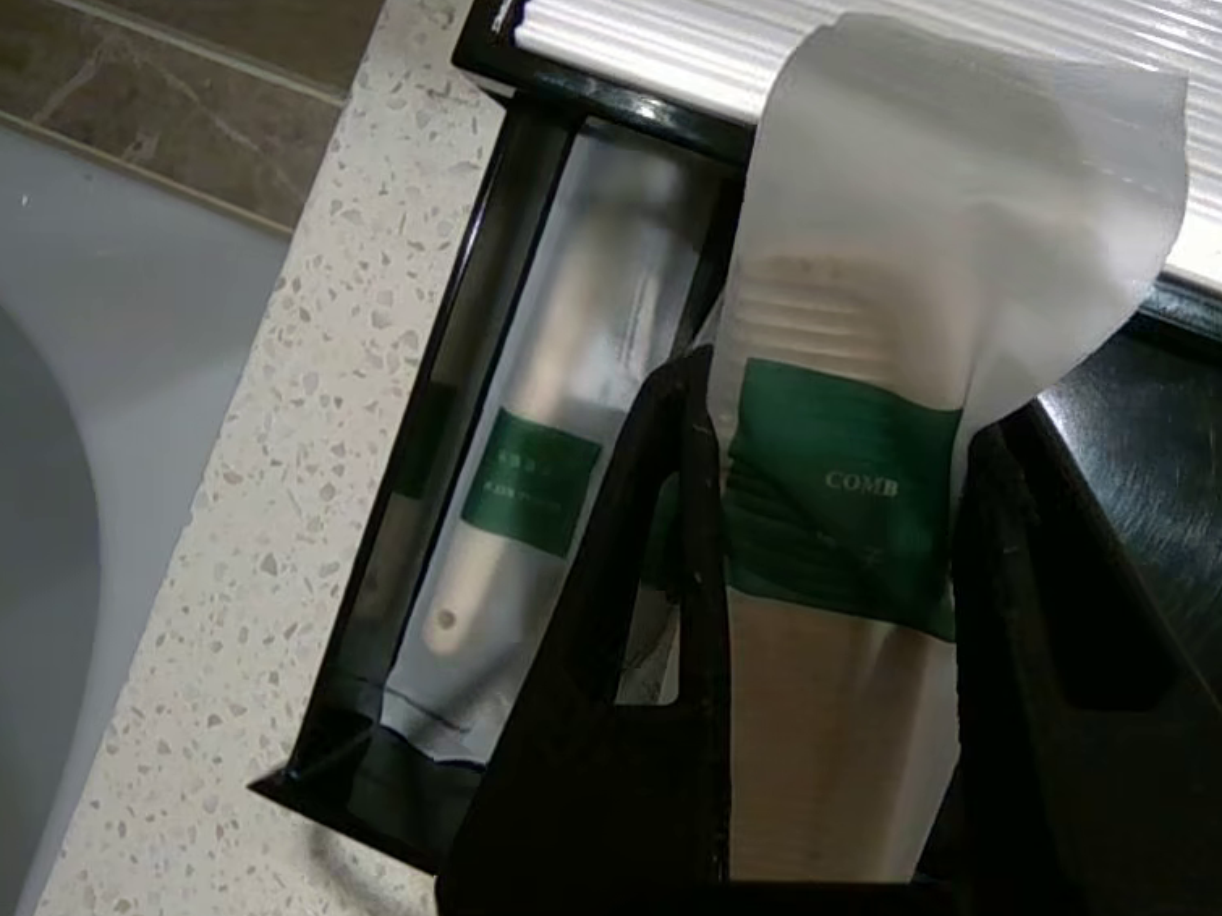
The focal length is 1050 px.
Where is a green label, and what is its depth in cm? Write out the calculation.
Location: (525, 500)
Opposite edges: (512, 538), (551, 428)
Size in the image = √((551 − 512)² + (538 − 428)²) = 117 px
Actual size ≈ 2.7 cm
Depth = focal length × actual size / size in the image = 1050 × 2.7 / 117 = 24.2 cm
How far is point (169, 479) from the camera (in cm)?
54.5
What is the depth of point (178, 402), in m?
0.532
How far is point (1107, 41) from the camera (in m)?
0.185
